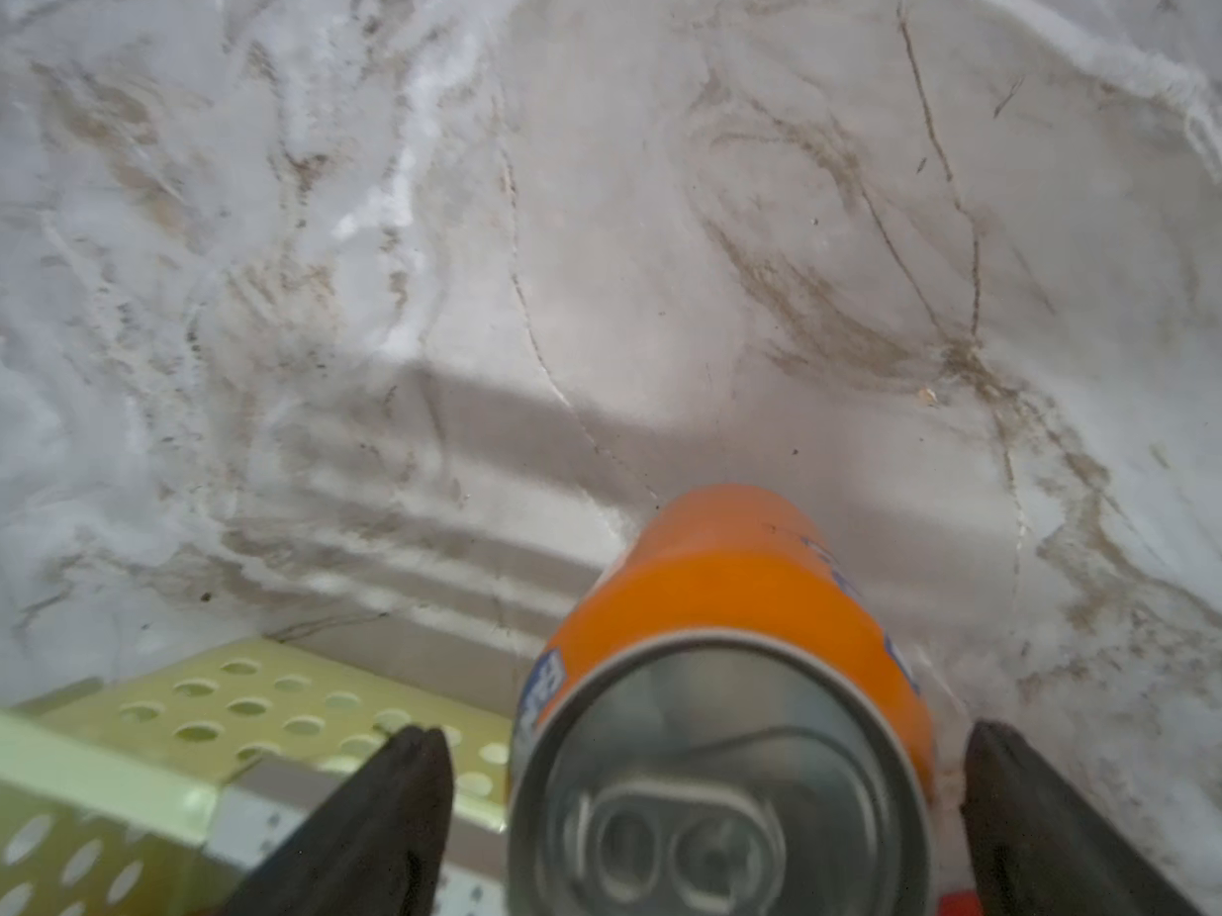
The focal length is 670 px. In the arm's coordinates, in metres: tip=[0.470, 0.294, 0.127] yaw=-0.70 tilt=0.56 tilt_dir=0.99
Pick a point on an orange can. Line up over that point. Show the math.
Orange can: pixel (724, 722)
Spot straight below the gripper: (712, 760)
Gap right in the picture ~ 0.002 m
Gap up in the picture ~ 0.010 m
Picture right, in the arm's axes = (cos(yaw), sin(yaw)) = (cos(-0.70), sin(-0.70)) = (0.765, -0.644)
Picture up, in the arm's axes = (-sin(yaw), cos(yaw)) = (0.644, 0.765)
Move = gap right * picture right + gap up * picture up = 0.002 * (0.765, -0.644) + 0.010 * (0.644, 0.765) = (0.008, 0.006) m
Target = tip + move = (0.470, 0.294) + (0.008, 0.006) = (0.478, 0.300) m
Length of the move = sqrt(0.008**2 + 0.006**2) = 0.010 m
Lined up already (within 0.02 m)? 0.010 < 0.02, so yes
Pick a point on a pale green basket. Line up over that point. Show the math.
Pale green basket: pixel (19, 863)
Spot straight below the gripper: (712, 760)
Gap right in the picture ~ -0.156 m
Gap up in the picture ~ -0.045 m
Picture right, in the arm's axes = (cos(yaw), sin(yaw)) = (cos(-0.70), sin(-0.70)) = (0.765, -0.644)
Picture up, in the arm's axes = (-sin(yaw), cos(yaw)) = (0.644, 0.765)
Move = gap right * picture right + gap up * picture up = -0.156 * (0.765, -0.644) + (-0.045) * (0.644, 0.765) = (-0.148, 0.066) m
Target = tip + move = (0.470, 0.294) + (-0.148, 0.066) = (0.322, 0.360) m
Length of the move = sqrt((-0.148)**2 + 0.066**2) = 0.162 m
Lined up already (within 0.02 m)? 0.162 >= 0.02, so no
